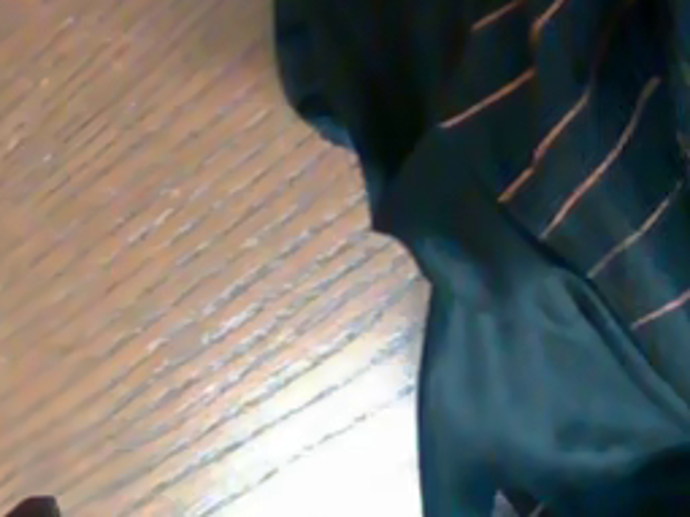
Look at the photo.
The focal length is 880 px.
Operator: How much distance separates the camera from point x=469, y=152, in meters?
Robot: about 0.140 meters
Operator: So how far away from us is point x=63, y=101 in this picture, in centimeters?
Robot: about 18.8 centimeters
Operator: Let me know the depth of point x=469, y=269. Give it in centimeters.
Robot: about 15.2 centimeters
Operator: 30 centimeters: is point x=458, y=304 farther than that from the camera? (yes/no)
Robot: no
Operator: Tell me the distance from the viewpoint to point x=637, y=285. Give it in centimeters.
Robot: about 14.2 centimeters
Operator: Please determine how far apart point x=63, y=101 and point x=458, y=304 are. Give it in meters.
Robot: about 0.096 meters
